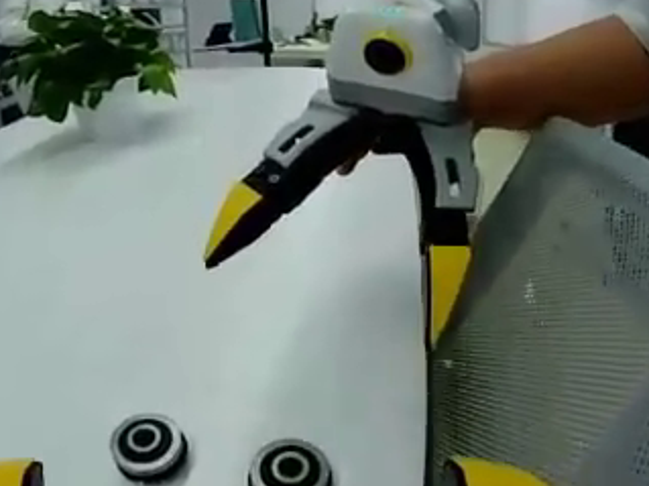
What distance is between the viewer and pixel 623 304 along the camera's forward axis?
19.0 centimetres

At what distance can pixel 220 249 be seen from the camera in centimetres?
22.4

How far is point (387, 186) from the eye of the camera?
587 mm

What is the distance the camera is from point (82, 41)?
0.642m

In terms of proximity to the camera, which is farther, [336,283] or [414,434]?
[336,283]

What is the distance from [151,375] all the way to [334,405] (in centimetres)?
12.7

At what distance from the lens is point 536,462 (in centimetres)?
19.1

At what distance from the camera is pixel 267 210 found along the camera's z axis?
0.762 feet

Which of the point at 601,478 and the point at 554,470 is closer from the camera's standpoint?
the point at 601,478

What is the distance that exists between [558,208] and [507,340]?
0.317 ft

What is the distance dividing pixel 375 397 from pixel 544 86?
0.260m

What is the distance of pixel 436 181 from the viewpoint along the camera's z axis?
22.9 centimetres

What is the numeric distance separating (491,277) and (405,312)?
0.077 metres

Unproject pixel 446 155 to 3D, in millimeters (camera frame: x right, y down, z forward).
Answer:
(69, -49, 232)

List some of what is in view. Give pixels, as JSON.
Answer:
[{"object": "mesh chair", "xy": [637, 446]}]

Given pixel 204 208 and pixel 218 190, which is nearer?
pixel 204 208

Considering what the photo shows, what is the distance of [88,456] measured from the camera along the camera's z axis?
0.205m

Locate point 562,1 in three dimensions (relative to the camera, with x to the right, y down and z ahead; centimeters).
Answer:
(310.4, -301.9, 418.2)
